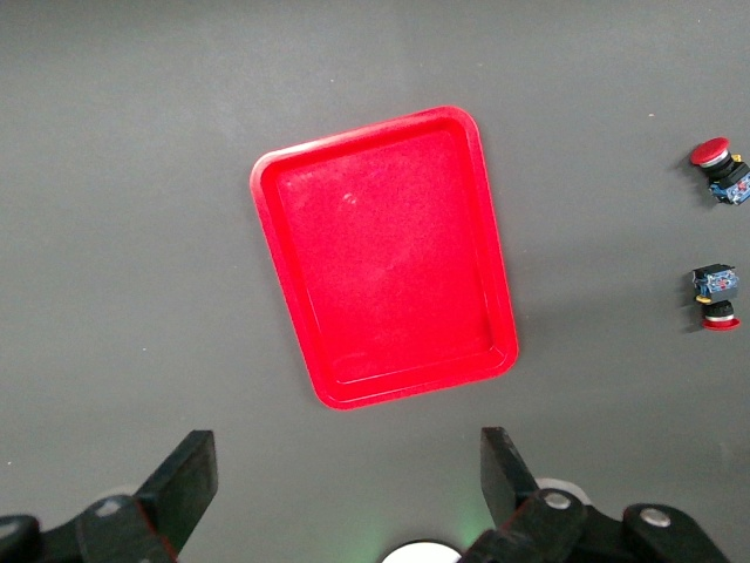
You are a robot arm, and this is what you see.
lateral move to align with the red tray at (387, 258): 0.020 meters right
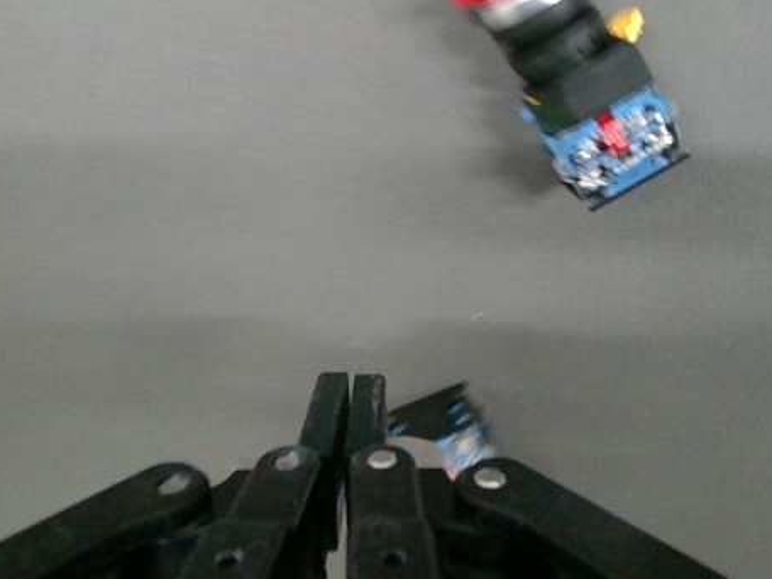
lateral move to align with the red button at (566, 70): 0.058 meters right
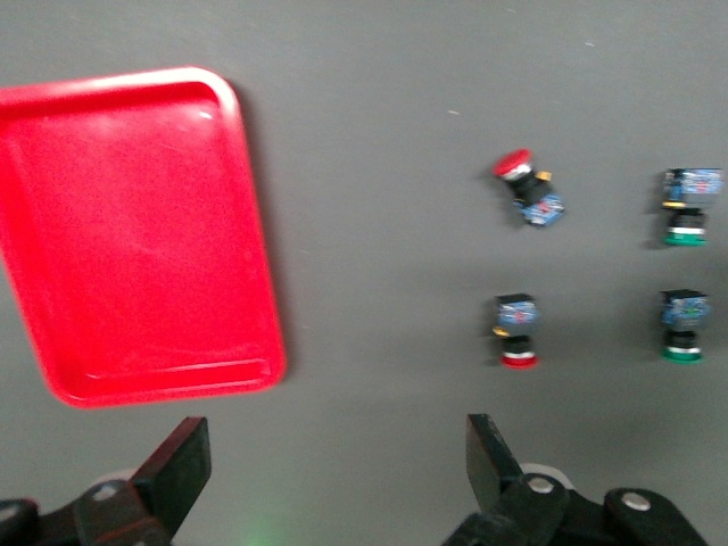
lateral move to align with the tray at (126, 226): 0.245 meters left
